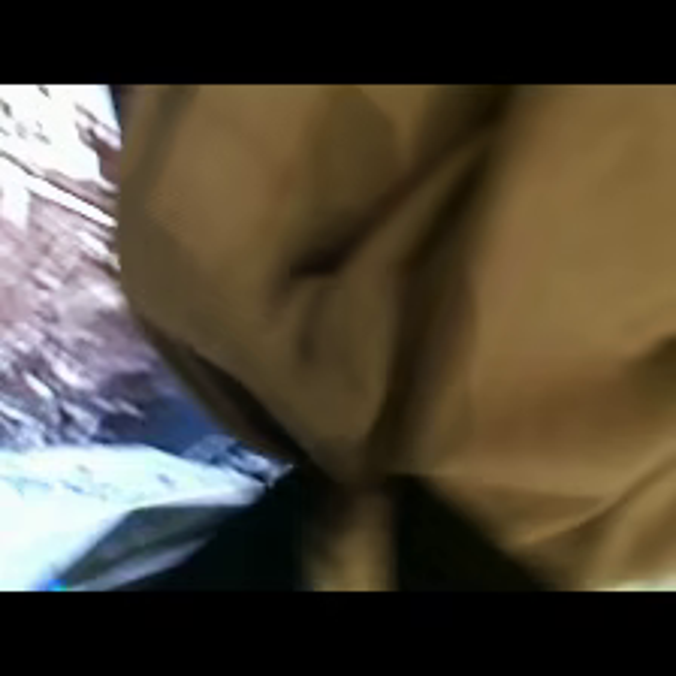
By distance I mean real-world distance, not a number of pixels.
how far apart pixel [25, 276] and pixel [101, 179]
Just about 2.1 cm.
Find the depth of pixel [86, 372].
I'd say 13.2 cm.
how far apart pixel [25, 261] and pixel [37, 342]
1.5 cm or so.
